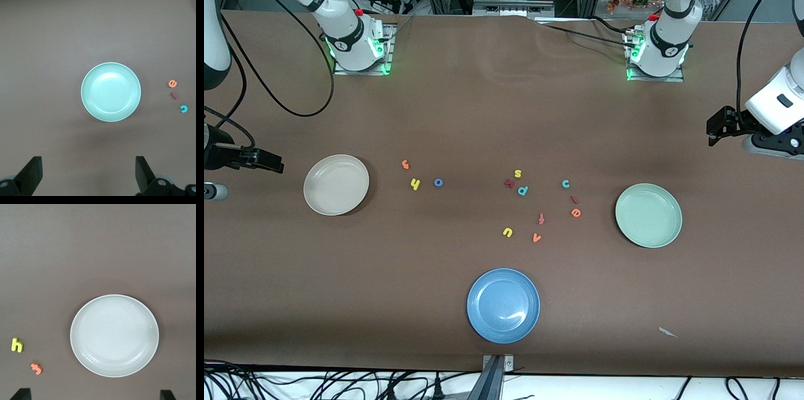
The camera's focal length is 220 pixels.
Question: Q: lateral offset of the beige plate @ (x=80, y=348) from the end effector's fingertips.
Answer: To be in line with the beige plate @ (x=80, y=348), the fingertips should slide 2.3 in left.

Question: What's the approach distance from the fingertips to the beige plate @ (x=80, y=348)?
Answer: Along the gripper's pointing direction, the beige plate @ (x=80, y=348) lies ahead of the fingertips by 13.4 in.

